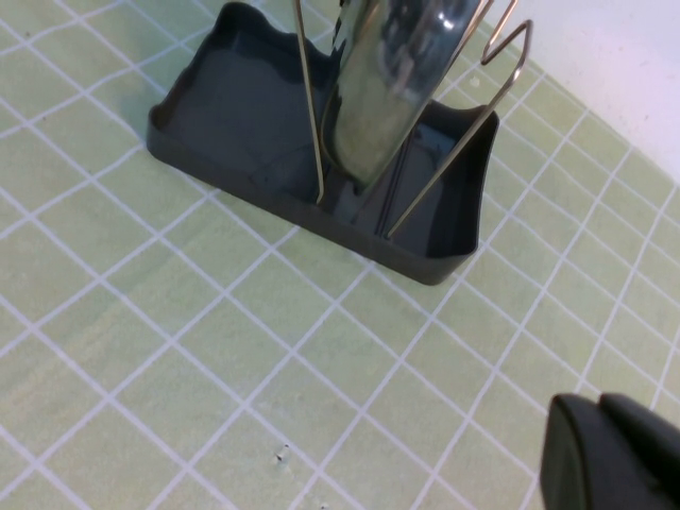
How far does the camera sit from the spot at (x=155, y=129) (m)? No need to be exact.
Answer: 0.36 m
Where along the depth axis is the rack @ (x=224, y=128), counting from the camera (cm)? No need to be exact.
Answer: 40 cm
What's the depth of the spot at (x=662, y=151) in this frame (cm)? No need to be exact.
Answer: 54 cm
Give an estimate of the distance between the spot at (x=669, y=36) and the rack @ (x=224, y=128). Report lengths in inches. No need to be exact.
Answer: 14 in
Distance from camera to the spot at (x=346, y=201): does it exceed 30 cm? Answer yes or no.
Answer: yes
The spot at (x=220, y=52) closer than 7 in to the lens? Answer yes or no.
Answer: no
